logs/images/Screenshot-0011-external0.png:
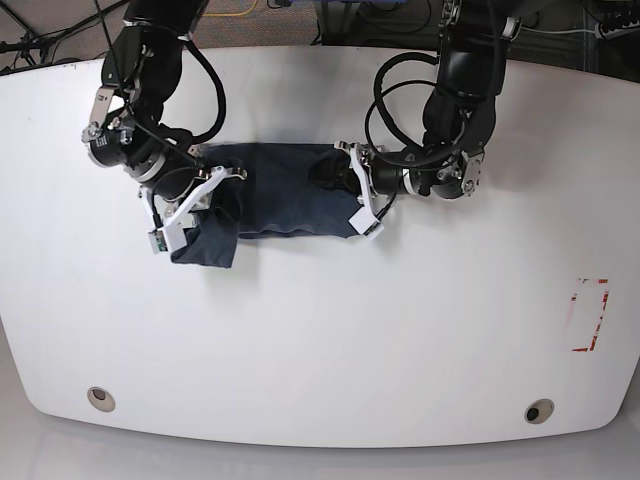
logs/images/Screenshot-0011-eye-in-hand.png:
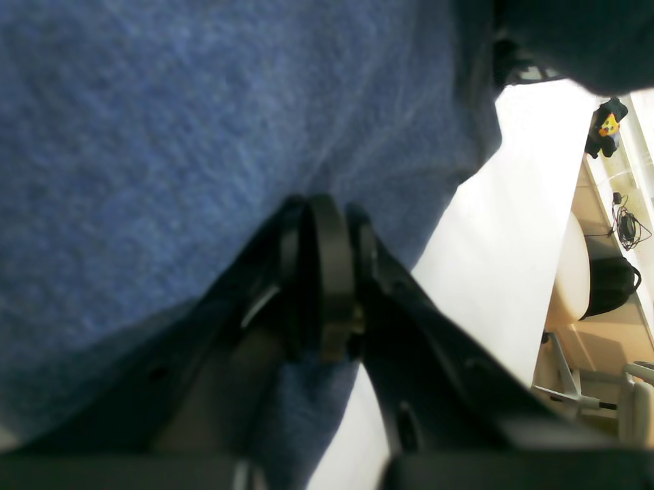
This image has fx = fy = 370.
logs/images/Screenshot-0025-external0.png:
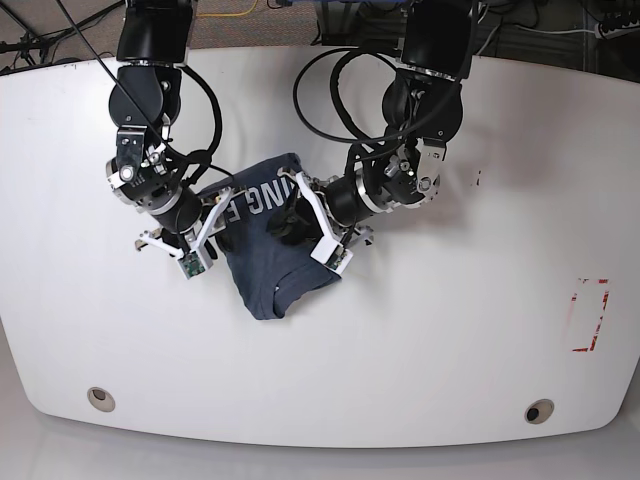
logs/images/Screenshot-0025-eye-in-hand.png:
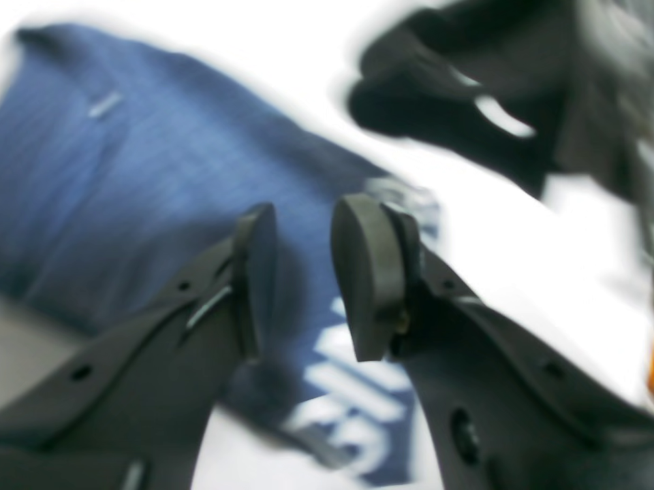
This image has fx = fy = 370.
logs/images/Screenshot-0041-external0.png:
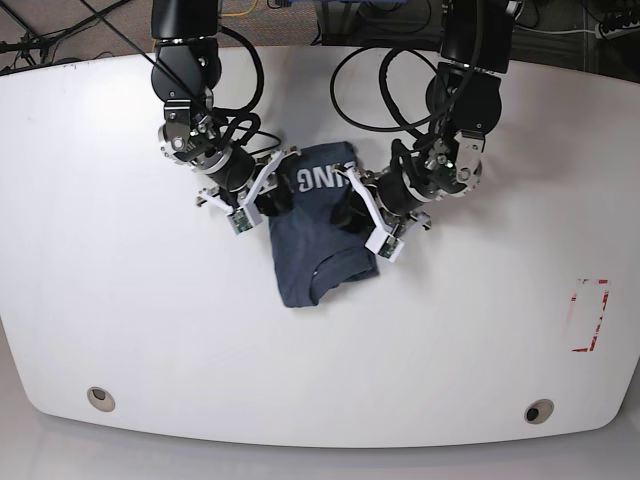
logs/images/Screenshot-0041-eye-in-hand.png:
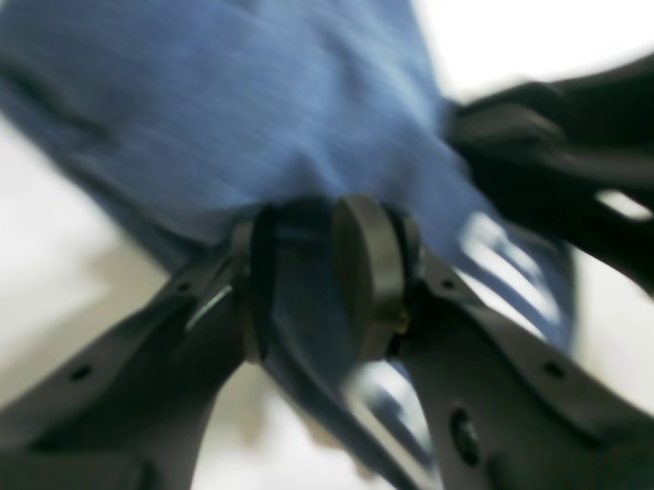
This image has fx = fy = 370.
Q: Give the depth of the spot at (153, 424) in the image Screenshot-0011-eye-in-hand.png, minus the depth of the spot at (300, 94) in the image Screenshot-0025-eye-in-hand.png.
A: -22 cm
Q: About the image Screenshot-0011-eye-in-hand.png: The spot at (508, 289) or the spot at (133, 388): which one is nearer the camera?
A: The spot at (133, 388)
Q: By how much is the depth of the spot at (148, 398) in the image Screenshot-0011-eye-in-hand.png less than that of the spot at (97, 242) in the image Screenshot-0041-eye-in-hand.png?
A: 8 cm
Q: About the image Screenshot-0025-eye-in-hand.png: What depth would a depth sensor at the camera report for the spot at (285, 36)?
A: 29 cm
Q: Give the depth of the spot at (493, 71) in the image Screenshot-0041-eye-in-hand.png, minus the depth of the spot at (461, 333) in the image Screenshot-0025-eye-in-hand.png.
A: 16 cm
